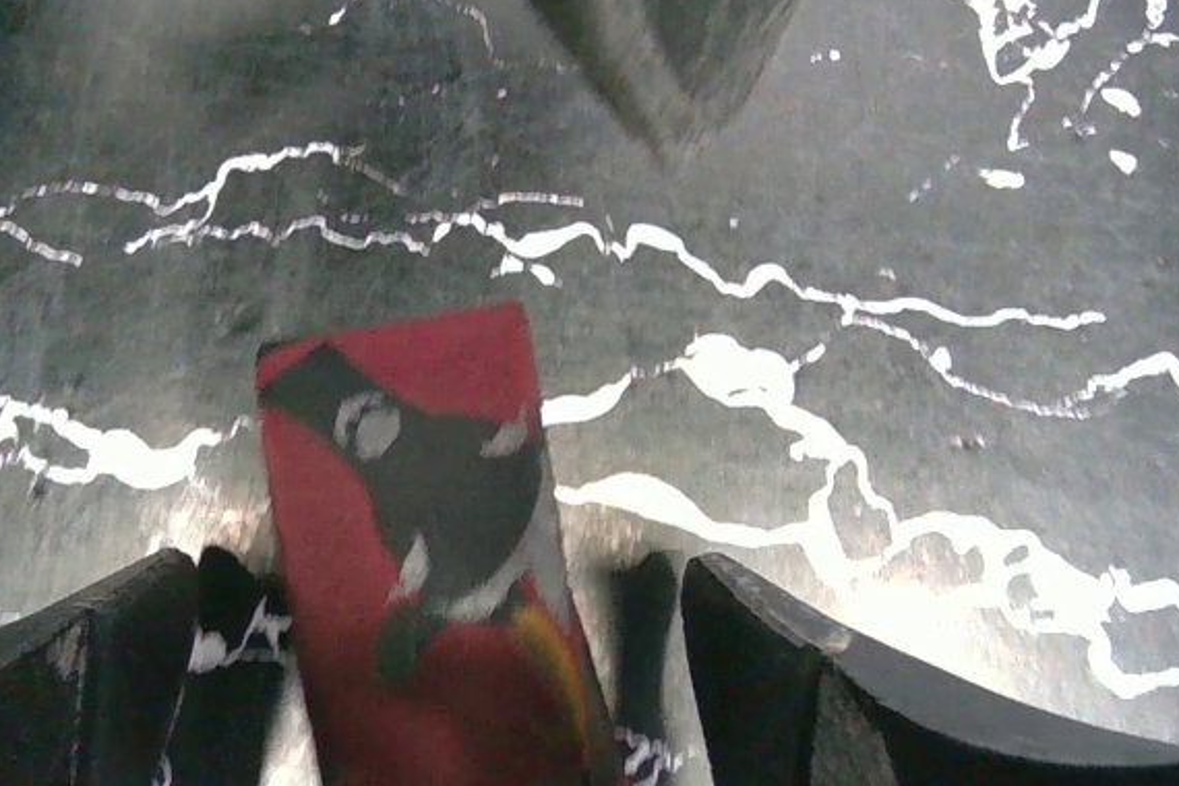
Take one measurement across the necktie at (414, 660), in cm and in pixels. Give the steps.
True size ~ 3.5 cm
Edges: (304, 686), (578, 622)
Apparent size = sqrt((578 - 304)**2 + (686 - 622)**2) = 281 px
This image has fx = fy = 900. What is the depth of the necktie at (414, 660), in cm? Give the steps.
Depth = focal length * true size / apparent size = 900 * 3.5 / 281 = 11.2 cm
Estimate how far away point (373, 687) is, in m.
0.110
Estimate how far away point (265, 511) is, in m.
0.159
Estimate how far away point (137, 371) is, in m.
0.161
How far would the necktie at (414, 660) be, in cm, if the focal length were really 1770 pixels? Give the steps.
Depth = focal length * true size / apparent size = 1770 * 3.5 / 281 = 22.0 cm
